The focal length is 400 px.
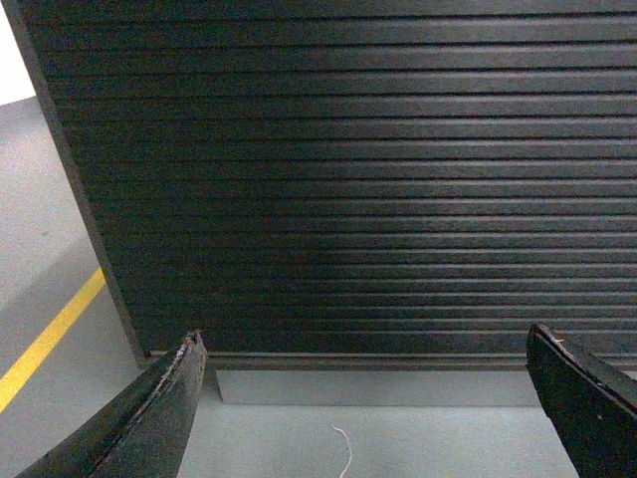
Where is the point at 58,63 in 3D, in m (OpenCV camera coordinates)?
(-0.268, -0.183, 0.395)

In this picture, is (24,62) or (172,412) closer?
(172,412)

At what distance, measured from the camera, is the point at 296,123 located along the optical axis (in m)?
0.42

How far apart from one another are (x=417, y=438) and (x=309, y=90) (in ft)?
1.86

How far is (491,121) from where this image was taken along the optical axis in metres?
0.41

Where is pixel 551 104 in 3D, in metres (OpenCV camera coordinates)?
(0.225, -0.144, 0.402)

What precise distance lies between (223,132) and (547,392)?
404 mm

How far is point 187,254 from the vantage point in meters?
0.51

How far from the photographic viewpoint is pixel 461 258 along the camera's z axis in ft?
1.63

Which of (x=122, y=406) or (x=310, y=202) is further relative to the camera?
(x=310, y=202)

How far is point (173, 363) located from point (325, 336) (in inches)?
19.70

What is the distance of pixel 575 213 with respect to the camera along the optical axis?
46.3 centimetres

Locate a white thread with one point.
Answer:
(349, 448)

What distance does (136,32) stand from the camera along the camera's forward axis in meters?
0.38

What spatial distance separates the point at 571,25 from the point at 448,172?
16.9cm

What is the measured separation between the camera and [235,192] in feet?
1.51

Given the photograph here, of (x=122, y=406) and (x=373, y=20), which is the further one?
(x=373, y=20)

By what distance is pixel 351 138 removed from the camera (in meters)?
0.43
